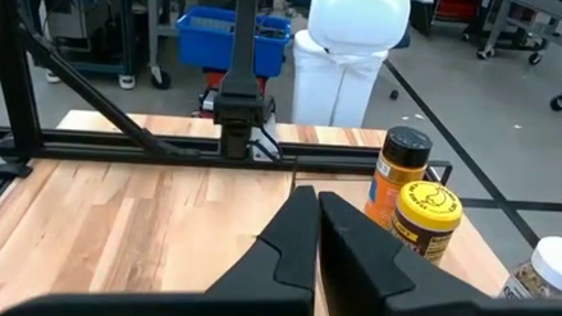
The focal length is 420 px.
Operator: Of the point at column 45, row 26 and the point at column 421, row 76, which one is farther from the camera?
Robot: the point at column 421, row 76
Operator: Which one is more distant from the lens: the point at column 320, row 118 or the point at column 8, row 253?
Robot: the point at column 320, row 118
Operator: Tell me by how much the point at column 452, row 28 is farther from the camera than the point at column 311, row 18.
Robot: about 3.15 m
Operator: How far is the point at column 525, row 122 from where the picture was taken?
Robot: about 2.88 m
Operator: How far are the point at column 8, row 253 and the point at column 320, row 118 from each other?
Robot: about 1.68 m
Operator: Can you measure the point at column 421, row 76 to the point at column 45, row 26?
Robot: about 2.79 m
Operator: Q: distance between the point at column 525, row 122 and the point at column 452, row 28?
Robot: about 2.45 m
